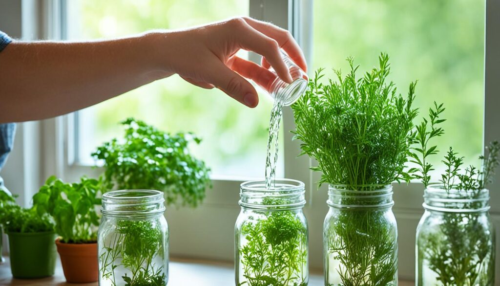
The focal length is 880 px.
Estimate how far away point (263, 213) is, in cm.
121.6
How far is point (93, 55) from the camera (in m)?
1.239
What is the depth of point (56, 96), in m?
1.292
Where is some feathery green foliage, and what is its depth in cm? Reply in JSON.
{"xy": [357, 127], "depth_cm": 118.9}
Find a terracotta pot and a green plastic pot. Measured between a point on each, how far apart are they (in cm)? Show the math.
Terracotta pot: pixel (79, 261), depth ≈ 139.3 cm
Green plastic pot: pixel (32, 254), depth ≈ 143.0 cm
Difference in the image plane ≈ 8.3 cm
Depth difference = 143.0 - 139.3 = 3.7 cm
Straight-line distance = √(difference in the image plane² + depth difference²) = √(8.3² + 3.7²) = 9.1 cm
